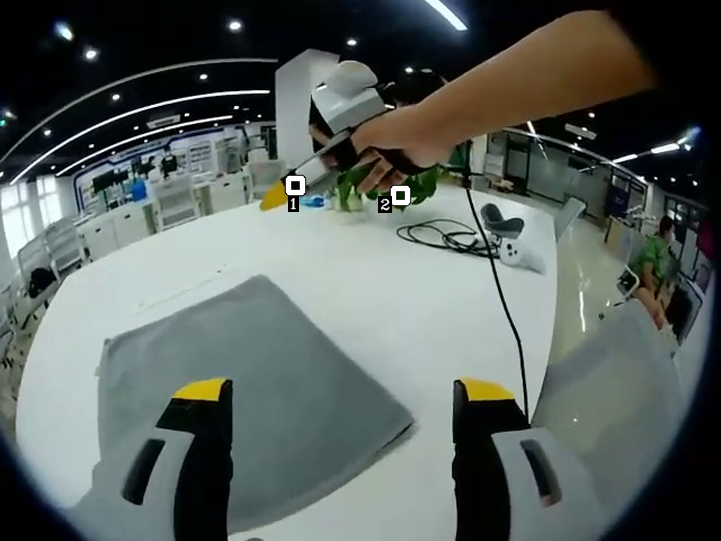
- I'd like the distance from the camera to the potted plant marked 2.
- 25.9 inches
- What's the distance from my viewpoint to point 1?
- 11.3 inches
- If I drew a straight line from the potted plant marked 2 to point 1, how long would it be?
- 17.3 inches
